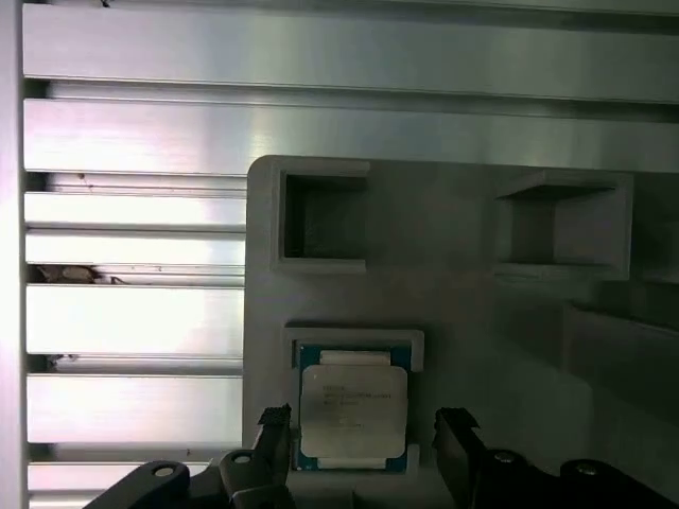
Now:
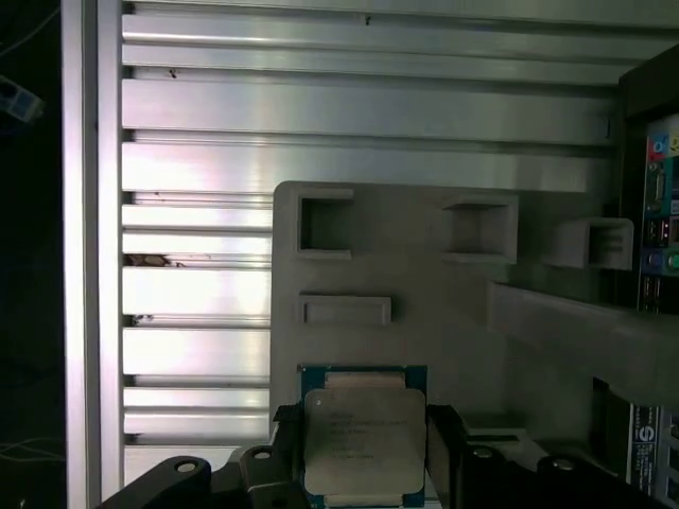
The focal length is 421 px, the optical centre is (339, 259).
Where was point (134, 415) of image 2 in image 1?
[43, 501]
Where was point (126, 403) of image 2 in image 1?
[32, 486]
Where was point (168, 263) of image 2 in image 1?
[98, 278]
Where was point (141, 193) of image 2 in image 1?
[58, 175]
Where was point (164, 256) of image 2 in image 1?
[93, 267]
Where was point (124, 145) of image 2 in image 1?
[27, 104]
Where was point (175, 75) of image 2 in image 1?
[107, 3]
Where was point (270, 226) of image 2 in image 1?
[244, 223]
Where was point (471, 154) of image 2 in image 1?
[538, 119]
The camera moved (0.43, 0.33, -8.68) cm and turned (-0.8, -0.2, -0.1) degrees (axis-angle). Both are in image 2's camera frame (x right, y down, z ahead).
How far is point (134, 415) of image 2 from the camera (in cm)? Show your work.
In image 1: (43, 501)
Lens distortion: small
Corrected for the turn = (43, 501) rotated by (0.8, 0.2, 0.1) degrees = (47, 492)
Disparity in x = 47 - 134 = -87 px
Pixels from centre = 47 - 339 = -292 px
Depth = (focal length * move right - pixels from centre * move ahead) / disparity = (421 * 0.43 - (-292) * (-8.68)) / (-87) = (181.03 - 2534.56) / (-87) = -2353.53 / (-87) = 27.1 cm
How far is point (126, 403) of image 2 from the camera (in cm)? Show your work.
In image 1: (32, 486)
Lens distortion: small
Corrected for the turn = (32, 486) rotated by (0.8, 0.2, 0.1) degrees = (36, 477)
Disparity in x = 36 - 126 = -90 px
Pixels from centre = 36 - 339 = -303 px
Depth = (focal length * move right - pixels from centre * move ahead) / disparity = (421 * 0.43 - (-303) * (-8.68)) / (-90) = (181.03 - 2630.04) / (-90) = -2449.01 / (-90) = 27.2 cm
